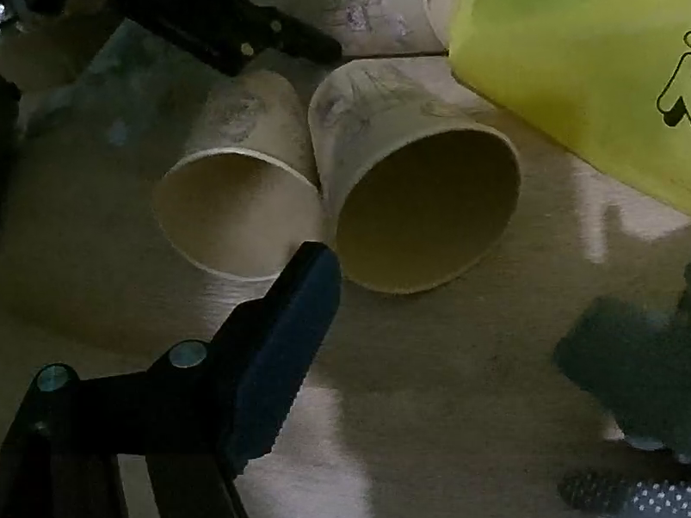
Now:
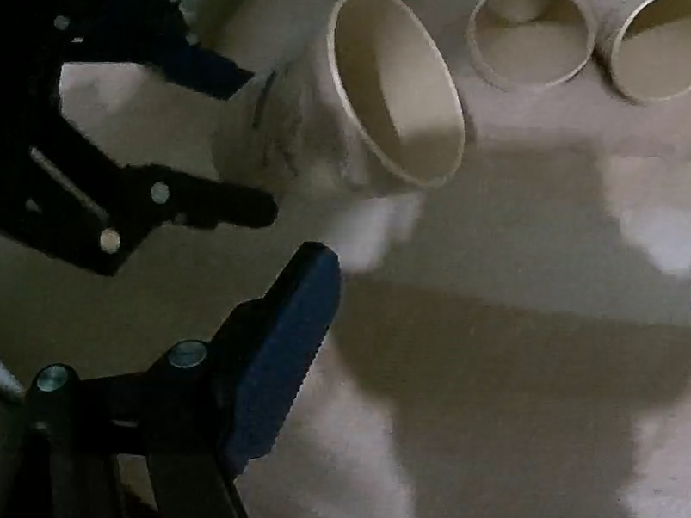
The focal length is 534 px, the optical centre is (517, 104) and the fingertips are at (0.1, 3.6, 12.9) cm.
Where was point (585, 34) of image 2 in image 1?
[321, 198]
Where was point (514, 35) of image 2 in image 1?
[230, 207]
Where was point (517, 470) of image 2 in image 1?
out of view
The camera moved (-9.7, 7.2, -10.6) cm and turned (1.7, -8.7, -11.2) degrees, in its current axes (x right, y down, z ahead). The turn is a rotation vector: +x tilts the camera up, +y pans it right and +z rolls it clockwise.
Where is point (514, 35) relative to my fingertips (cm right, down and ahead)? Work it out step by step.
In image 1: (230, 207)
Lens distortion: too large to triangulate
Depth by eye ≈ 35.8 cm
Right of the camera = (x − centre x) × depth ÷ focal length = (514 − 517) × 35.8 ÷ 534 = -0.2 cm
Down from the camera = (y − centre y) × depth ÷ focal length = (35 − 104) × 35.8 ÷ 534 = -4.6 cm
From the fingertips = (right, down, depth) − fingertips = (-0.2, -4.6, 35.8) − (0.1, 3.6, 12.9) = (-0.3, -8.2, 22.9) cm
Between the fingers? no
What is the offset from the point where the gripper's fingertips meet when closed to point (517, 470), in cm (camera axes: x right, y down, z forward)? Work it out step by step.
In image 1: out of view, so can't triangulate
Depth by eye ≈ 16.1 cm
Right of the camera ≈ 0.0 cm
Down from the camera ≈ 13.3 cm
From the fingertips = (right, down, depth) − fingertips = (0.0, 13.3, 16.1) − (0.1, 3.6, 12.9) = (-0.1, 9.7, 3.2) cm
Between the fingers? no
